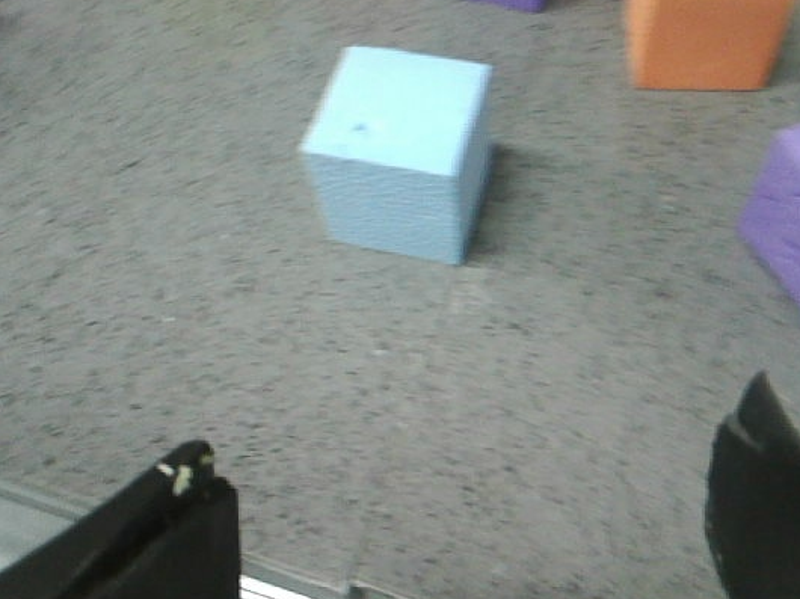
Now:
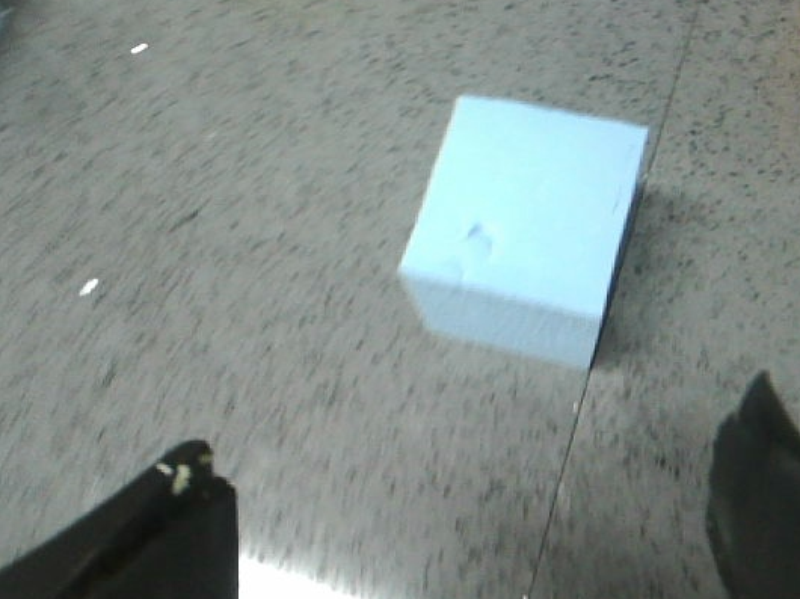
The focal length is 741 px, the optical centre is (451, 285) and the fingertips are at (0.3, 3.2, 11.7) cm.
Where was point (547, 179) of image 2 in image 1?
[415, 95]
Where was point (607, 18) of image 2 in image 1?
[474, 37]
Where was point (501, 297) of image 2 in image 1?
[381, 171]
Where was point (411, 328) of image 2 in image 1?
[316, 240]
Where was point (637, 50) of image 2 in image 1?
[496, 58]
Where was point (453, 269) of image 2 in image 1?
[341, 150]
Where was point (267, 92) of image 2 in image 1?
[201, 81]
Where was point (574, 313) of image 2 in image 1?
[436, 176]
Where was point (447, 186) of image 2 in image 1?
[340, 100]
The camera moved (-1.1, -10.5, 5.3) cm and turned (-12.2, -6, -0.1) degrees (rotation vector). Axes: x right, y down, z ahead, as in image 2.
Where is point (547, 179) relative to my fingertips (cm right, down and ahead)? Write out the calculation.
Match in image 1: (415, 95)
Lens distortion: small
Corrected for the turn = (415, 95) rotated by (12.2, 6, 0.1) degrees = (494, -86)
Parallax in y = -86 − 179 = -265 px
Pixels from centre = -86 − 285 = -371 px
Depth = (focal length × move down − pixels from centre × move ahead) / parallax = (741 × (-10.5) − (-371) × 5.3) / (-265) = (-7780.5 − (-1966.3)) / (-265) = -5814.2 / (-265) = 21.9 cm
Right of the camera = (x − centre x) × depth / focal length = (547 − 451) × 21.9 / 741 = 2.8 cm
Down from the camera = (y − centre y) × depth / focal length = (179 − 285) × 21.9 / 741 = -3.1 cm
Offset = (right, down, depth) − fingertips = (2.8, -3.1, 21.9) − (0.3, 3.2, 11.7) = (2.5, -6.3, 10.2) cm
Is that point where the fingertips would close? no
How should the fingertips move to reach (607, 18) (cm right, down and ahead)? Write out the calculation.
Match in image 1: (474, 37)
Lens distortion: small
Corrected for the turn = (474, 37) rotated by (12.2, 6, 0.1) degrees = (560, -159)
Parallax in y = -159 − 18 = -177 px
Pixels from centre = -159 − 285 = -444 px
Depth = (focal length × move down − pixels from centre × move ahead) / parallax = (741 × (-10.5) − (-444) × 5.3) / (-177) = (-7780.5 − (-2353.2)) / (-177) = -5427.3 / (-177) = 30.7 cm
Right of the camera = (x − centre x) × depth / focal length = (607 − 451) × 30.7 / 741 = 6.5 cm
Down from the camera = (y − centre y) × depth / focal length = (18 − 285) × 30.7 / 741 = -11.1 cm
Offset = (right, down, depth) − fingertips = (6.5, -11.1, 30.7) − (0.3, 3.2, 11.7) = (6.2, -14.3, 19.0) cm
Is that point where the fingertips would close? no
